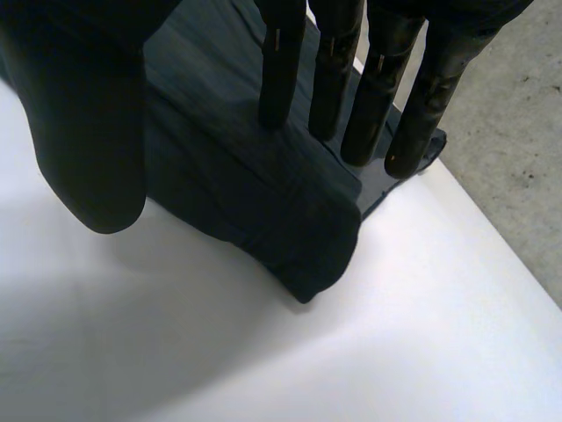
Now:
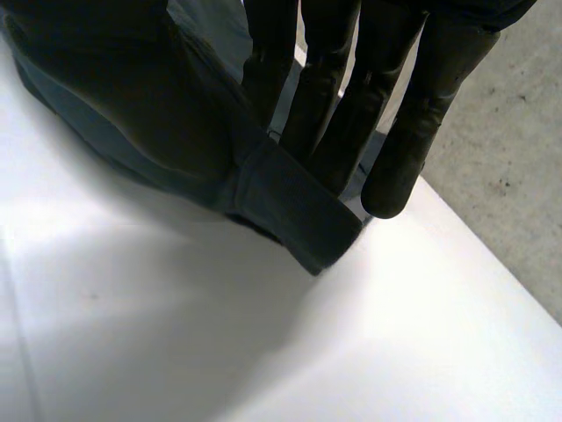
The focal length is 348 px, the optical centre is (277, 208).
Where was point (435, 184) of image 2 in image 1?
[455, 171]
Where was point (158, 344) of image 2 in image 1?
[177, 274]
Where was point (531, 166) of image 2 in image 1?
[558, 159]
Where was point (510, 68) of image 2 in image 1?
[548, 56]
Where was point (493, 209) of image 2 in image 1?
[514, 201]
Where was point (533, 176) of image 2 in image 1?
[559, 169]
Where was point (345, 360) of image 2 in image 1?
[353, 318]
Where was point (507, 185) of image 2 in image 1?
[530, 176]
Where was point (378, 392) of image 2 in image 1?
[382, 352]
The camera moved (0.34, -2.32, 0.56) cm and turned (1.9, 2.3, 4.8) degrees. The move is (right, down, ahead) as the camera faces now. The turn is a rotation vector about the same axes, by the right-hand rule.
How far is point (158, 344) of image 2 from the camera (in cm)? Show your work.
Same point in image 1: (177, 274)
Lens distortion: small
Corrected for the turn = (177, 274) rotated by (-1.9, -2.3, -4.8) degrees = (167, 296)
Shift in y = 296 − 344 = -48 px
Pixels from centre = 296 − 208 = 88 px
Depth = (focal length × move down − pixels from centre × move ahead) / shift = (348 × (-2.32) − 88 × 0.56) / (-48) = (-807.36 − 49.28) / (-48) = -856.64 / (-48) = 17.8 cm
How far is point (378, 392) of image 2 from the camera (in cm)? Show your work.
Same point in image 1: (382, 352)
Lens distortion: small
Corrected for the turn = (382, 352) rotated by (-1.9, -2.3, -4.8) degrees = (380, 355)
Shift in y = 355 − 392 = -37 px
Pixels from centre = 355 − 208 = 147 px
Depth = (focal length × move down − pixels from centre × move ahead) / shift = (348 × (-2.32) − 147 × 0.56) / (-37) = (-807.36 − 82.32) / (-37) = -889.68 / (-37) = 24.0 cm
